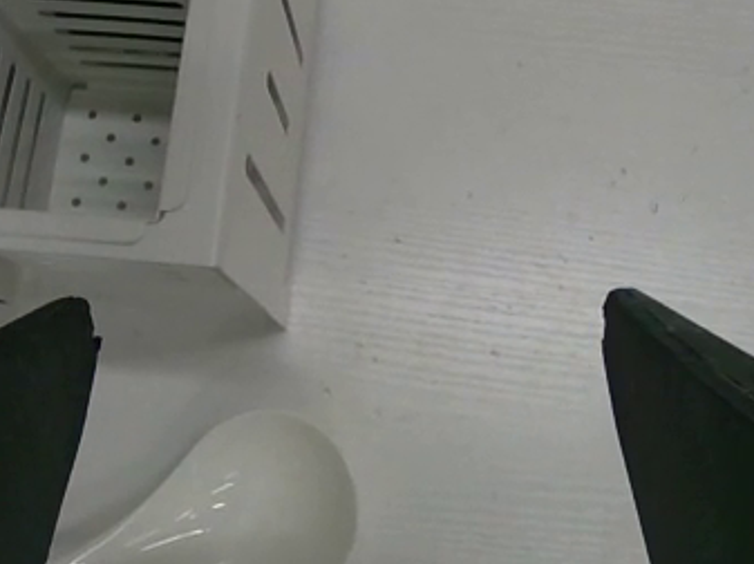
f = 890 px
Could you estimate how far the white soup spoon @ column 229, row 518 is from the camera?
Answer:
0.314 m
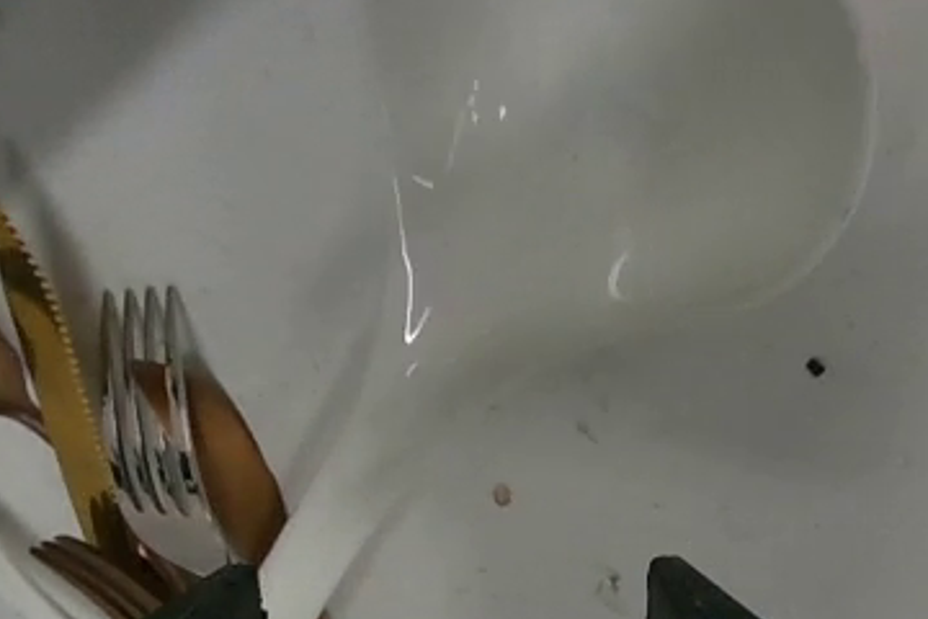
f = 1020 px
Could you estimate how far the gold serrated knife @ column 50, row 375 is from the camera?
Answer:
0.210 m
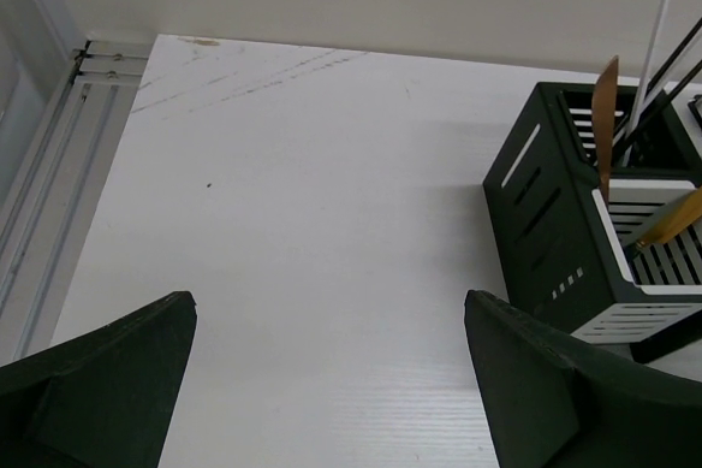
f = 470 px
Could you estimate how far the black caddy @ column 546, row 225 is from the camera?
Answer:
0.349 m
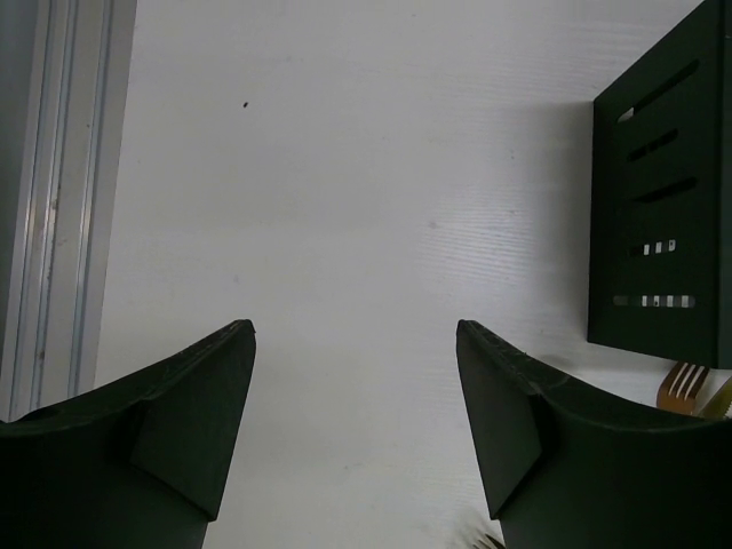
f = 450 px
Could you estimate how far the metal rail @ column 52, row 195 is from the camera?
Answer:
0.367 m
